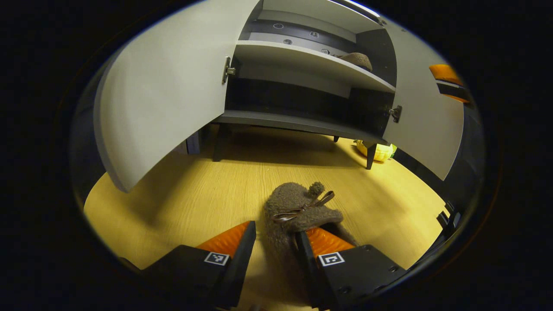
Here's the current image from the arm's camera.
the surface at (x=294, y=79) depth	47.7 cm
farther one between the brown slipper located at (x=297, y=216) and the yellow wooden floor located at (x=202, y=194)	The yellow wooden floor
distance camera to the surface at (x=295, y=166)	35.7 cm
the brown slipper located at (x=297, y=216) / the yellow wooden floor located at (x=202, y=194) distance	17.5 cm
